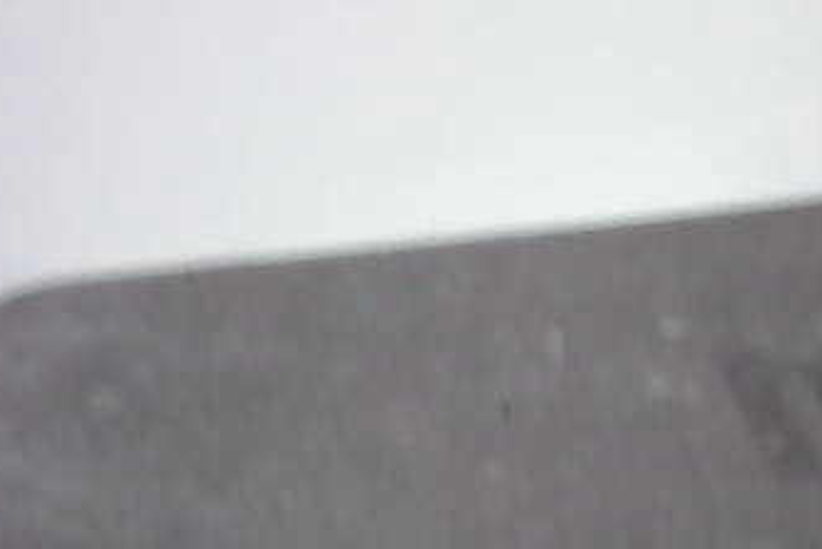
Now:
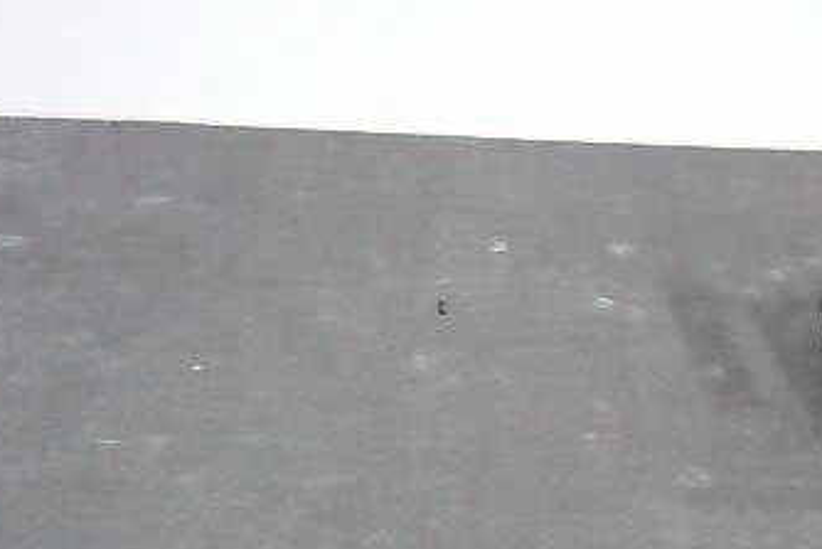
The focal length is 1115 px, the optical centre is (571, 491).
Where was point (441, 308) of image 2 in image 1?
[506, 412]
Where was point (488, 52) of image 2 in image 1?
[525, 155]
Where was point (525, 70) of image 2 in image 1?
[562, 165]
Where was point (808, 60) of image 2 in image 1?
out of view
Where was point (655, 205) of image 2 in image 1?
[701, 279]
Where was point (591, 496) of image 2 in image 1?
out of view
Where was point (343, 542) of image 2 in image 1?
out of view
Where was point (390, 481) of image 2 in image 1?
out of view
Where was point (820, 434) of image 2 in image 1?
out of view
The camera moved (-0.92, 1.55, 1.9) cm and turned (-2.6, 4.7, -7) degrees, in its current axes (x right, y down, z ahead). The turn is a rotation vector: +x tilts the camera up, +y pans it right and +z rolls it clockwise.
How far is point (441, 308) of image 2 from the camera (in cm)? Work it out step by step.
Match in image 1: (506, 412)
Lens distortion: small
With the camera's turn undone = (506, 412) rotated by (2.6, -4.7, 7) degrees = (427, 347)
Parallax in y = 347 − 308 = 39 px
Pixels from centre = 347 − 491 = -144 px
Depth = (focal length × move down − pixels from centre × move ahead) / parallax = (1115 × 1.55 − (-144) × 1.9) / 39 = (1728.25 − (-273.6)) / 39 = 2001.85 / 39 = 51.3 cm
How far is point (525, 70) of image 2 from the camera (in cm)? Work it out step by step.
Match in image 1: (562, 165)
Lens distortion: small
With the camera's turn undone = (562, 165) rotated by (2.6, -4.7, 7) degrees = (513, 104)
Parallax in y = 104 − 70 = 34 px
Pixels from centre = 104 − 491 = -387 px
Depth = (focal length × move down − pixels from centre × move ahead) / parallax = (1115 × 1.55 − (-387) × 1.9) / 34 = (1728.25 − (-735.3)) / 34 = 2463.55 / 34 = 72.5 cm
